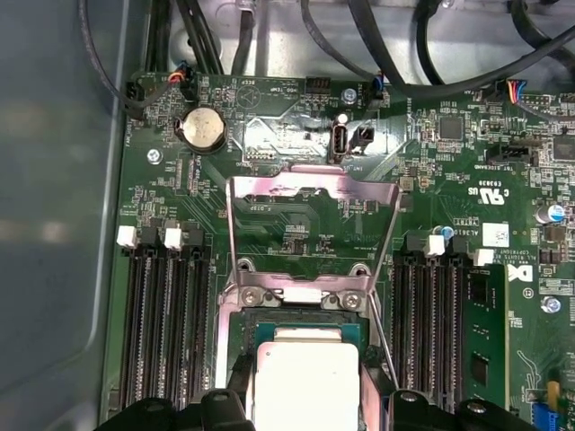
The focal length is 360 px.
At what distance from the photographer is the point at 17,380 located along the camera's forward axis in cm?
11.4

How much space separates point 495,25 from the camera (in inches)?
7.79

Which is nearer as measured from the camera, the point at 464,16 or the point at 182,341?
the point at 182,341

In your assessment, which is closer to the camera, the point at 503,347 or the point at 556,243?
the point at 503,347

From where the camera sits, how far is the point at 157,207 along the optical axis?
0.567 feet

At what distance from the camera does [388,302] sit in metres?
0.169

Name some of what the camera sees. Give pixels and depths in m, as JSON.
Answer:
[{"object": "socket", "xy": [301, 312], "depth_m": 0.159}]

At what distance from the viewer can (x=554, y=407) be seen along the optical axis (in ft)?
0.516

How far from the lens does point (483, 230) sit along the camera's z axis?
0.174 m

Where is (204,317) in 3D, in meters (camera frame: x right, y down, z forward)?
(-0.038, 0.045, 0.166)

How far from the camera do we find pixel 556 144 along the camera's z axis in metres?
0.178

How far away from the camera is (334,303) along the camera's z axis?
0.165 metres

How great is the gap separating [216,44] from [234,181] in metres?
0.115

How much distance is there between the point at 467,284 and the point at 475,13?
15.2cm

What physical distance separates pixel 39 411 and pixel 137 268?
0.064 meters

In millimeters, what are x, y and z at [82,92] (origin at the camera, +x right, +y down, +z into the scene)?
(-82, -51, 142)

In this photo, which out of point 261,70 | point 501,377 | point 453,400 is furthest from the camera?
point 261,70

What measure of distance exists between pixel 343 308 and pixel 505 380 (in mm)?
67
